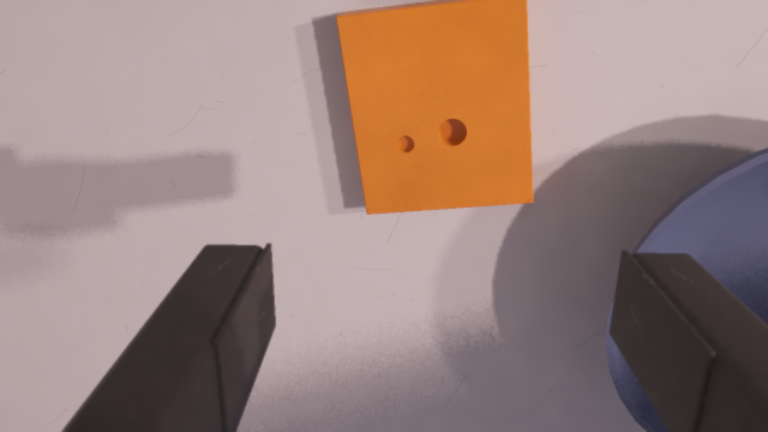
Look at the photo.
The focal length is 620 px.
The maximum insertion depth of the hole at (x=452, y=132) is 0.7 cm.
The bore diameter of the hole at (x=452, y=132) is 1.2 cm.
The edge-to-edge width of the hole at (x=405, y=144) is 0.8 cm.
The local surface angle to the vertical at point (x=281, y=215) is 90 deg.
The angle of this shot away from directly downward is 26 deg.
